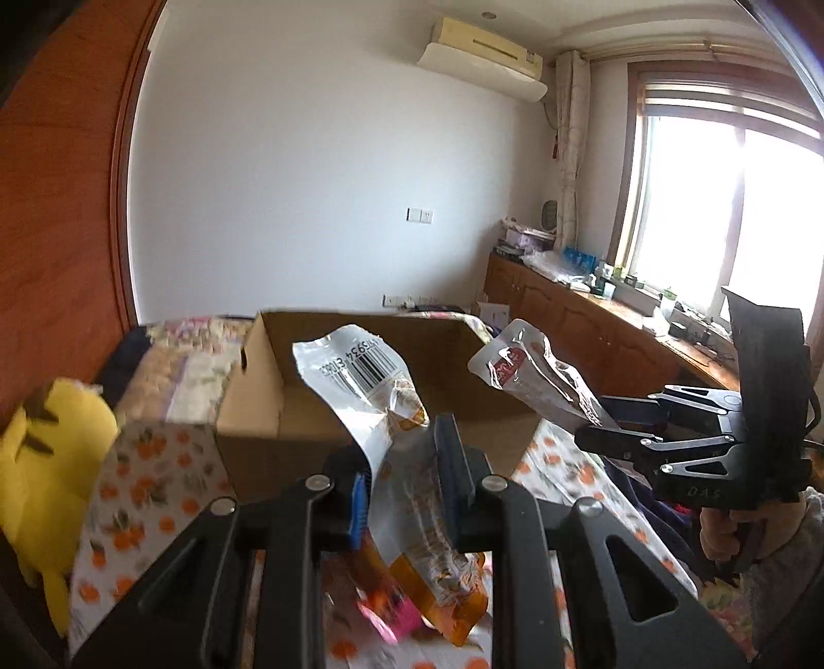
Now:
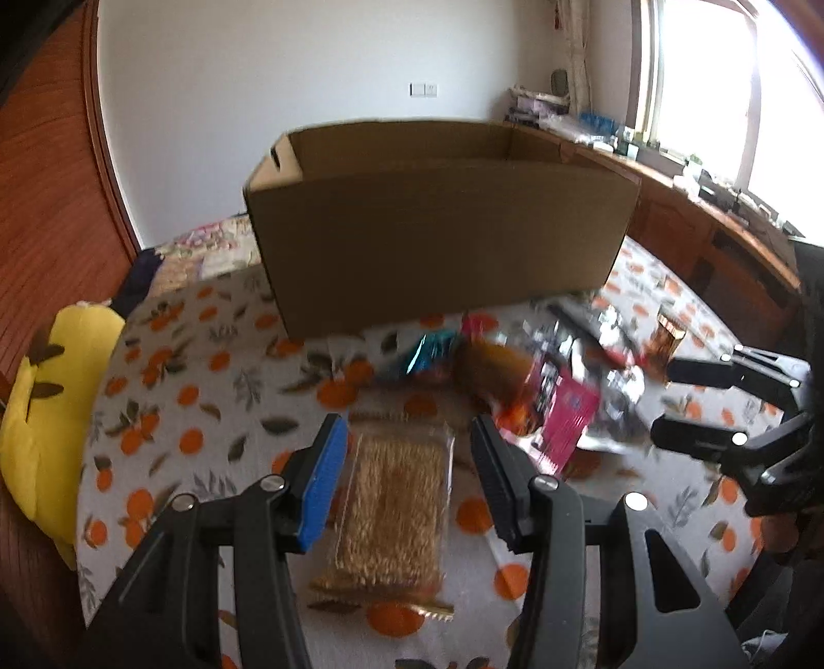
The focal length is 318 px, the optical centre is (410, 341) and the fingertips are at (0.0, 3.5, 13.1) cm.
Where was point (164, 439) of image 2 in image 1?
[148, 551]
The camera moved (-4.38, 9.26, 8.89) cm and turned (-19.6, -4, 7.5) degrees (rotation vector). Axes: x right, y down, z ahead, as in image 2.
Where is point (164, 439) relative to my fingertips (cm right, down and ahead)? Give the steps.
Same point in image 1: (148, 551)
Lens distortion: too large to triangulate
Depth ≈ 16.3 cm
Right of the camera ≈ -17.1 cm
Down from the camera ≈ 6.9 cm
Offset = (right, down, depth) - fingertips = (-17.1, 6.9, 16.3) - (0.0, 3.5, 13.1) = (-17.1, 3.4, 3.2) cm
Between the fingers? no
